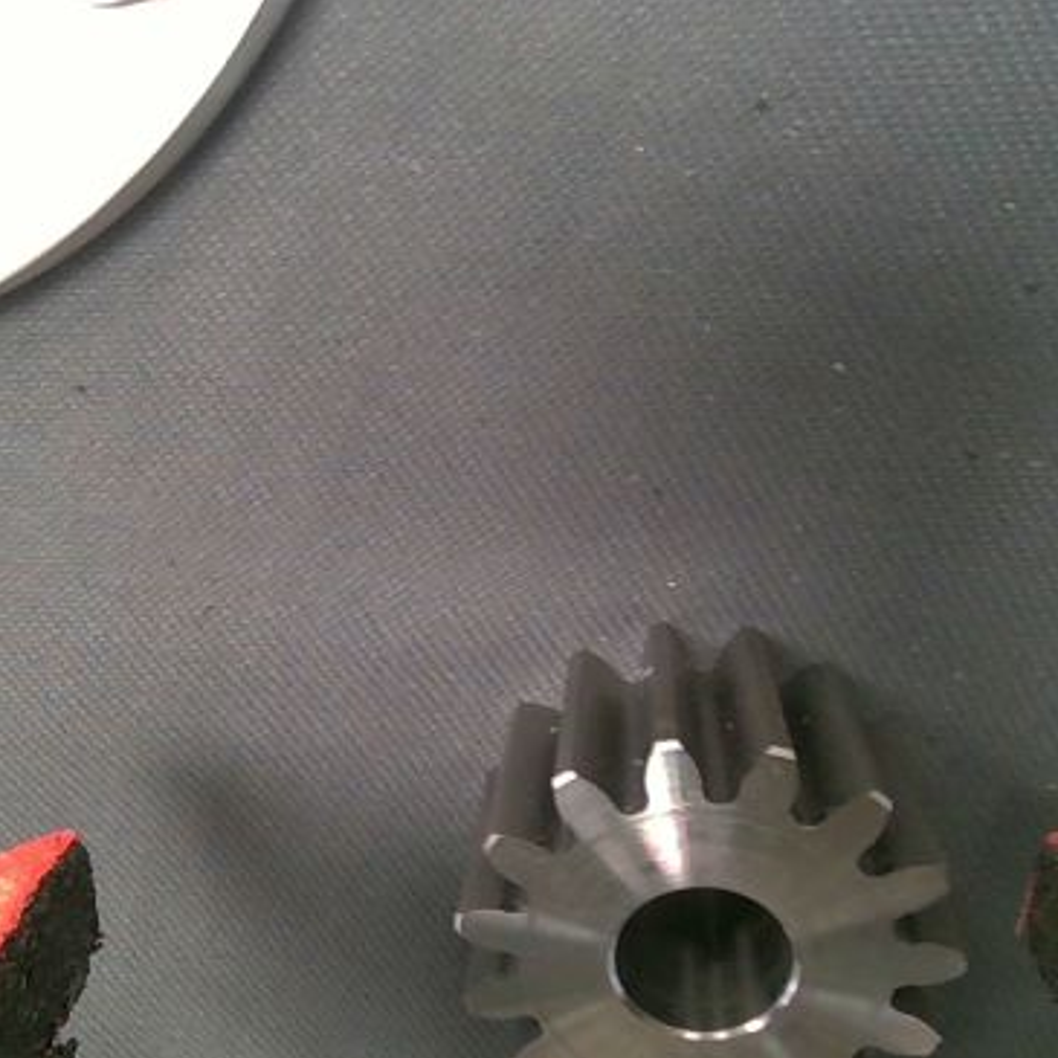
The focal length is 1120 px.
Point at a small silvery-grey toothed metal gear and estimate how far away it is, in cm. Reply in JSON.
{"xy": [621, 934], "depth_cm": 10.1}
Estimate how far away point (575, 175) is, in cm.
9.4
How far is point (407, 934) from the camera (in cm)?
12.5
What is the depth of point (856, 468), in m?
0.100
